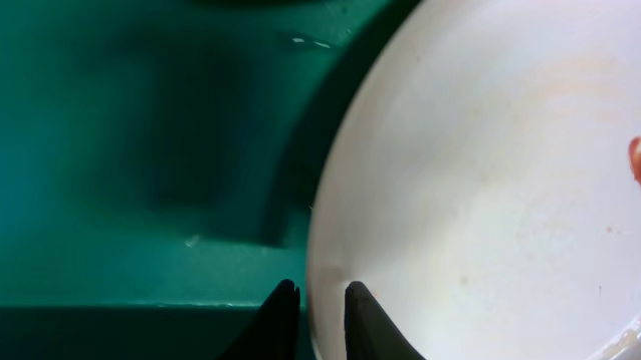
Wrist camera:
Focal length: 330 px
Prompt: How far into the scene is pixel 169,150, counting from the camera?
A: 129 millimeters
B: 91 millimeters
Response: B

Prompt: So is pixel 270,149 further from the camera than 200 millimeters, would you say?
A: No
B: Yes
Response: A

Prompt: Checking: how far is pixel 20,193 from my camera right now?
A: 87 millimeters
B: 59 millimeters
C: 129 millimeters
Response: A

